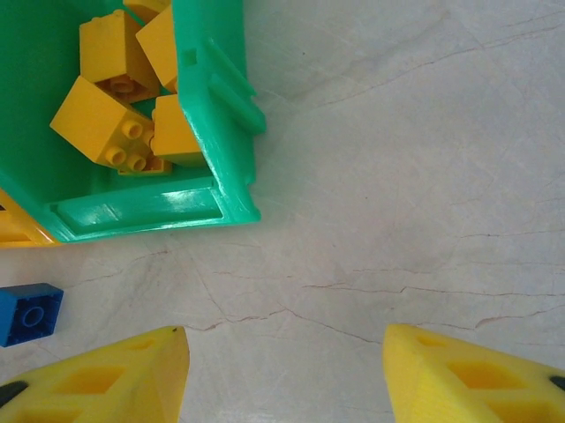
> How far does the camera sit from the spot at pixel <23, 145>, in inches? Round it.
Its depth is about 7 inches.
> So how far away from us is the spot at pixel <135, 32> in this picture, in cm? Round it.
I'd estimate 20 centimeters.
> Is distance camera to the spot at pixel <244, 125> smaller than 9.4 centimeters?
no
